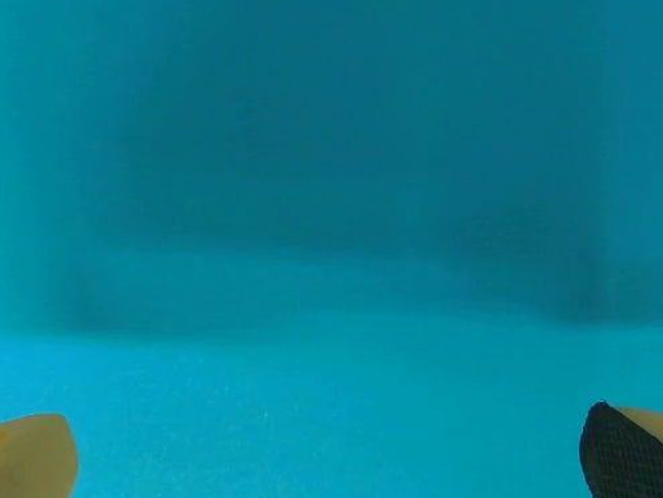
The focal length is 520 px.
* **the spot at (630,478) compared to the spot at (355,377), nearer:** The spot at (630,478)
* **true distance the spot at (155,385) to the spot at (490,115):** 94mm
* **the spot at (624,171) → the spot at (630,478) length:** 61mm
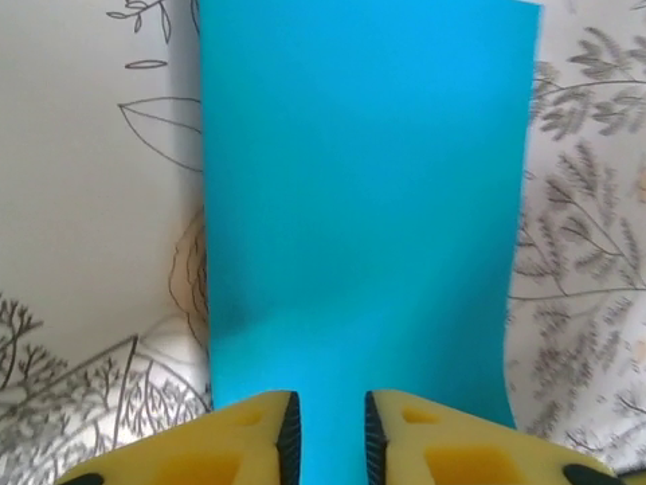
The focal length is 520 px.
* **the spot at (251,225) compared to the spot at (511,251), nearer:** The spot at (251,225)
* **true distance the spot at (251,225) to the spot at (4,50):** 55mm
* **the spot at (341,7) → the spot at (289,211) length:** 48mm
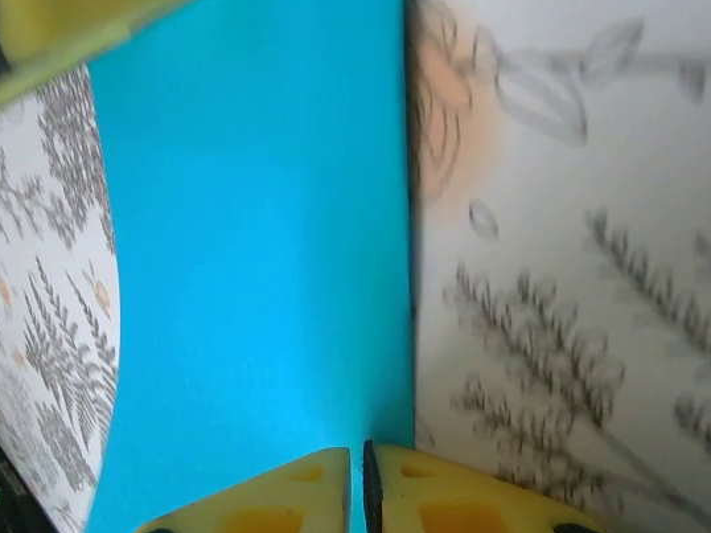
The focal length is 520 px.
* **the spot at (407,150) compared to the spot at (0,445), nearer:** The spot at (407,150)
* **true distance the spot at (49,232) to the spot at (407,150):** 157mm
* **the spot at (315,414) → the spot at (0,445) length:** 430mm
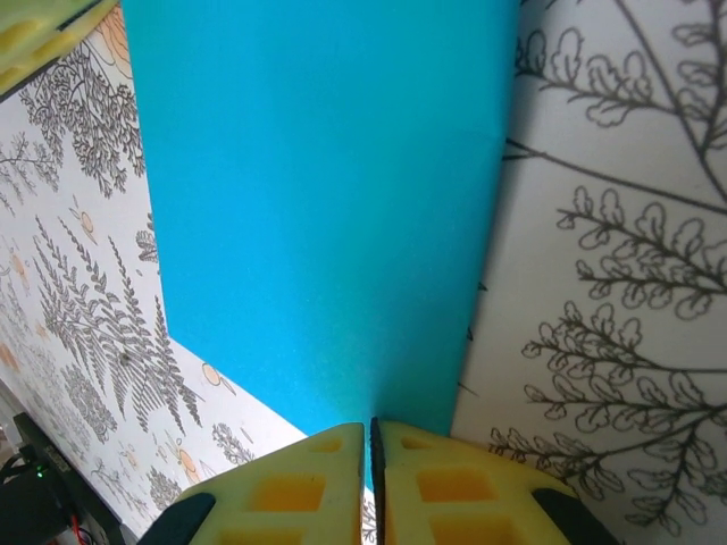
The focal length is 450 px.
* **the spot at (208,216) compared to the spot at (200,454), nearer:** The spot at (208,216)
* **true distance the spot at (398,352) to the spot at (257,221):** 40mm
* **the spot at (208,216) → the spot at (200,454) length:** 107mm
